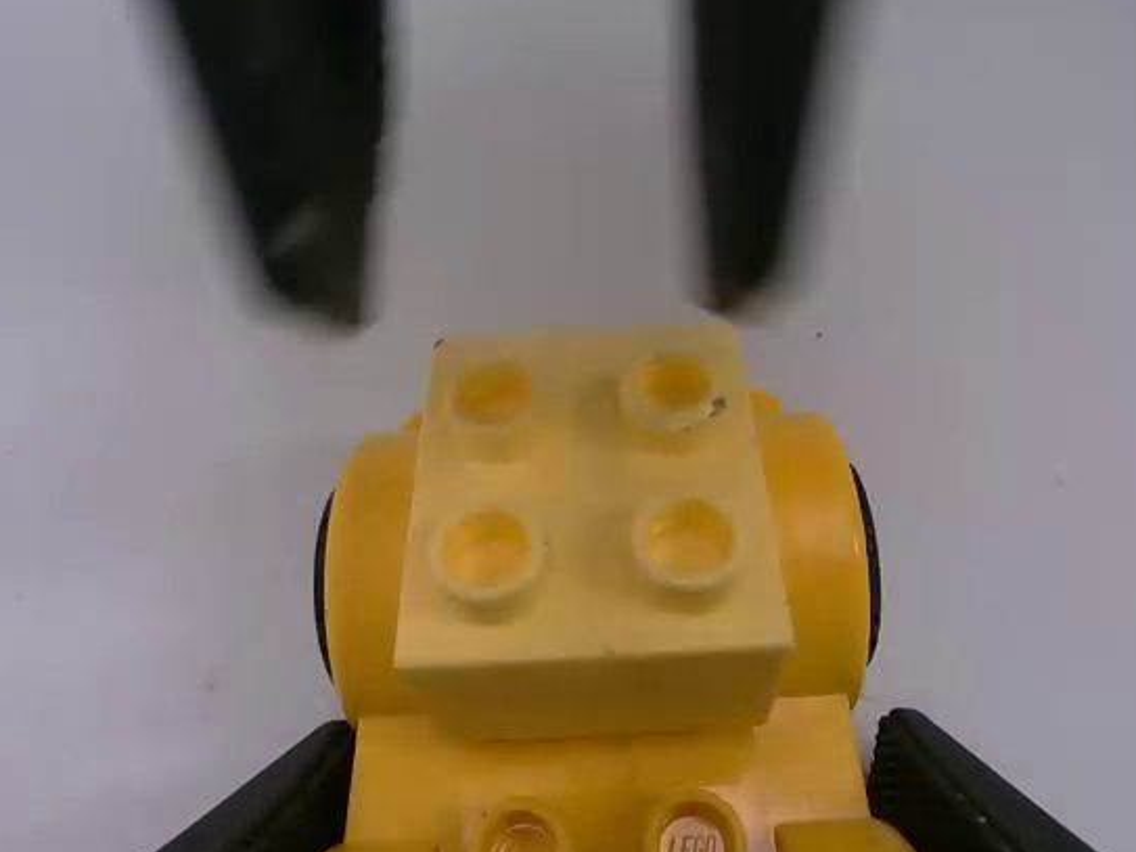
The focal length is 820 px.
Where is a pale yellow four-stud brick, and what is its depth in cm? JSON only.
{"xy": [588, 683], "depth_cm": 6.8}
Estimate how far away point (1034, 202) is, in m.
0.151
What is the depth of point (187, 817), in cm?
9.9
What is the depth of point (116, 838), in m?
0.098
